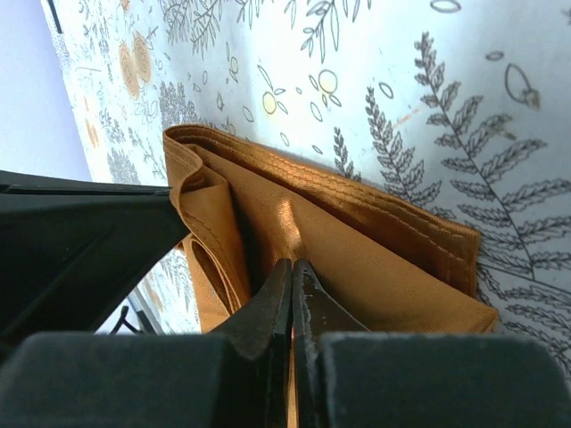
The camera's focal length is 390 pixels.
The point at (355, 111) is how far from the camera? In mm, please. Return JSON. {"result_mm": 106}
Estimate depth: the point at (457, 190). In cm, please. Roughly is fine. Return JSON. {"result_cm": 9}
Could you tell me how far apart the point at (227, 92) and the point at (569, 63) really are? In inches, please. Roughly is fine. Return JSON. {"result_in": 5}
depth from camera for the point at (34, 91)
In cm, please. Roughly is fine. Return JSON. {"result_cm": 59}
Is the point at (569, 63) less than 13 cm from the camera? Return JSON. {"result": true}
